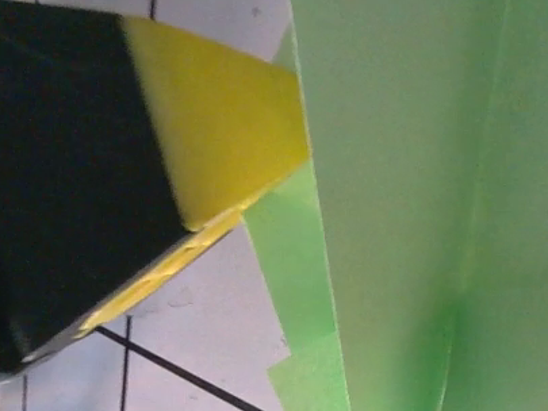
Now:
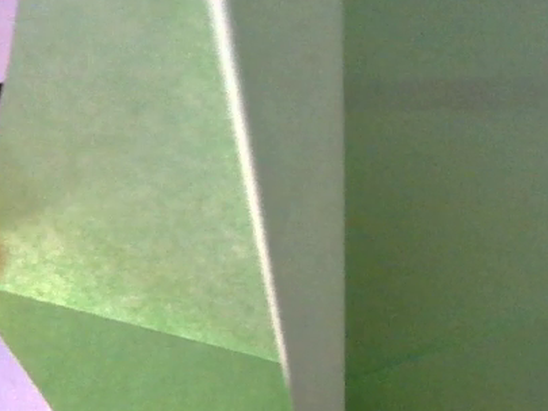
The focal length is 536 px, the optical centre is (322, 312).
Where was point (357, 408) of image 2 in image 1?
[476, 329]
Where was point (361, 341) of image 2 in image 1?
[486, 285]
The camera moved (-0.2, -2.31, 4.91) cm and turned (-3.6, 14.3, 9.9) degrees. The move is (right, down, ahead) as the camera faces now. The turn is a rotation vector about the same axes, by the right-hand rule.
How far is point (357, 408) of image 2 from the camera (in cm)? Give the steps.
Same point in image 1: (476, 329)
Lens distortion: small
With the camera's turn undone = (476, 329) rotated by (3.6, -14.3, -9.9) degrees = (337, 281)
Parallax in y = 281 - 408 = -127 px
Pixels from centre = 281 - 312 = -31 px
Depth = (focal length * move down - pixels from centre * move ahead) / parallax = (536 * (-2.31) - (-31) * 4.91) / (-127) = (-1238.16 - (-152.21)) / (-127) = -1085.95 / (-127) = 8.6 cm
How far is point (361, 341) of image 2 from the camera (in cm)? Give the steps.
Same point in image 1: (486, 285)
Lens distortion: small
With the camera's turn undone = (486, 285) rotated by (3.6, -14.3, -9.9) degrees = (339, 237)
Parallax in y = 237 - 341 = -104 px
Pixels from centre = 237 - 312 = -75 px
Depth = (focal length * move down - pixels from centre * move ahead) / parallax = (536 * (-2.31) - (-75) * 4.91) / (-104) = (-1238.16 - (-368.25)) / (-104) = -869.91 / (-104) = 8.4 cm
